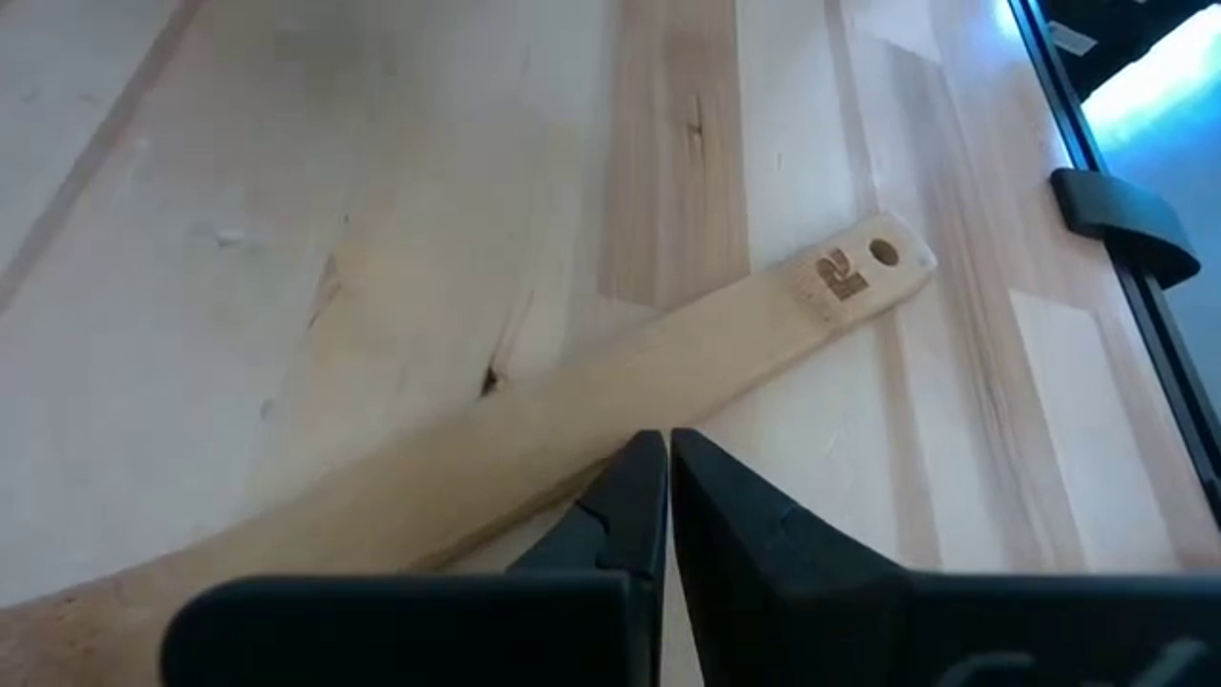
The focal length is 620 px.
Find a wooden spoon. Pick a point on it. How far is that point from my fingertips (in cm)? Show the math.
Where the fingertips would meet: at (672, 457), depth ≈ 11.0 cm
Wooden spoon: at (575, 409), depth ≈ 11.5 cm
Ahead = object depth - fingertip depth = 11.5 - 11.0 = 0.5 cm
Right of the fingertips ≈ -1.8 cm
Down from the fingertips ≈ -0.8 cm
Total distance = √(ahead² + right² + down²) = √(0.5² + (-1.8)² + (-0.8)²) = 2.0 cm
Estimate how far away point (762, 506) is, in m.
0.074
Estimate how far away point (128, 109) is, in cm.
11.5
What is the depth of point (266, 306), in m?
0.108
